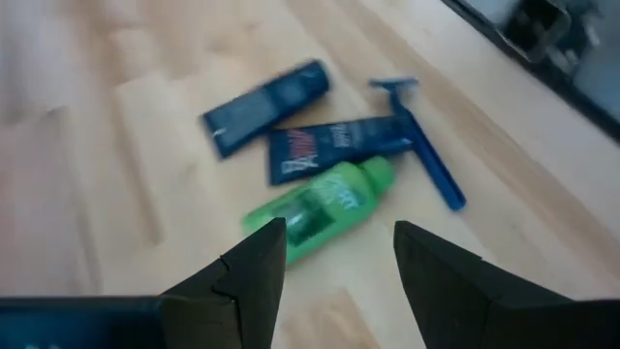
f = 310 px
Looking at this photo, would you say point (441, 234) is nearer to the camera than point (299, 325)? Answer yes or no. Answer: no
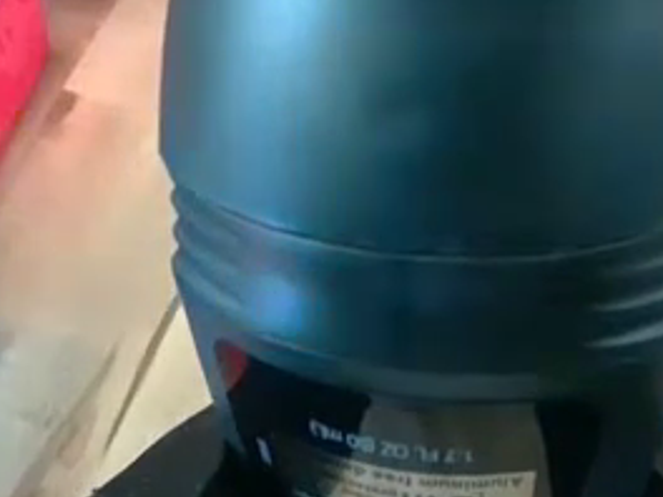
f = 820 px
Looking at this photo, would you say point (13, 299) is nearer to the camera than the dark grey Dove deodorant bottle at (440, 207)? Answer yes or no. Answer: no
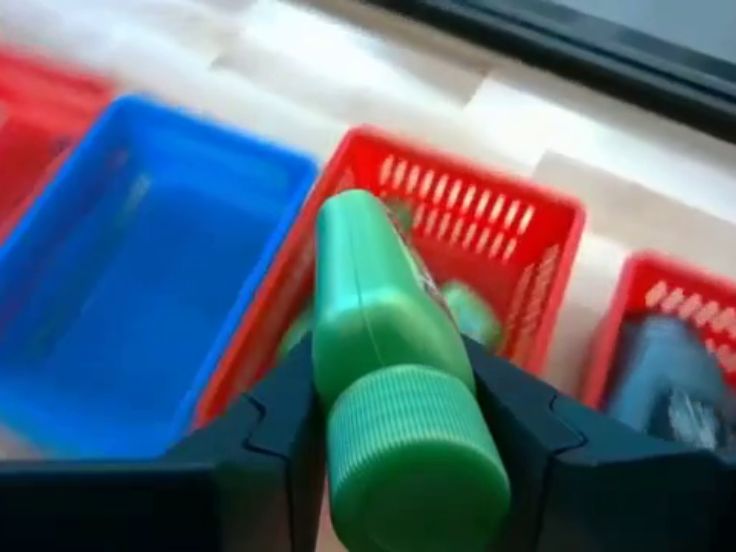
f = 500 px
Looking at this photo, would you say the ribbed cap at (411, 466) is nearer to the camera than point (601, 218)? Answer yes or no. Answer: yes
